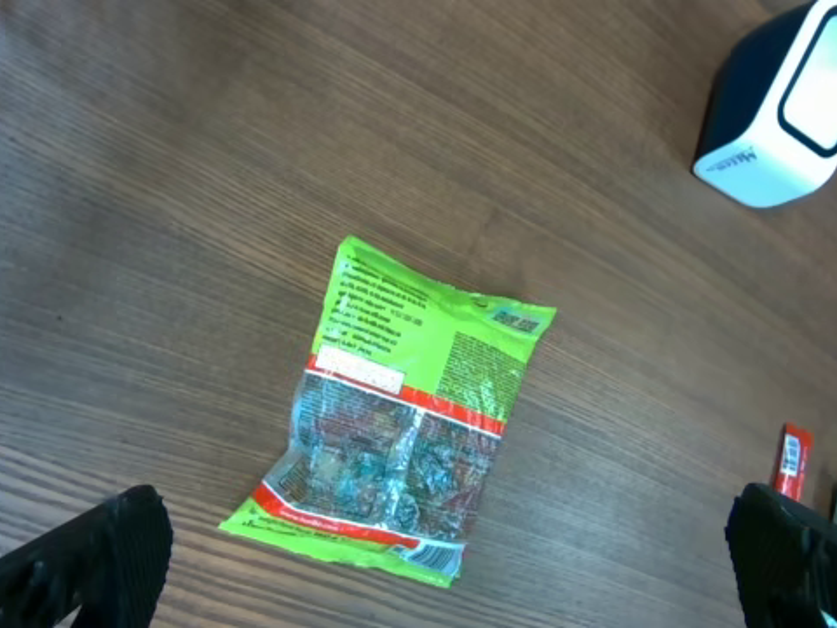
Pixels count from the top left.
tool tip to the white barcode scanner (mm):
411
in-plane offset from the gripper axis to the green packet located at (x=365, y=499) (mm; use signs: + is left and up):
[44, -140]
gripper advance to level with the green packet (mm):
148
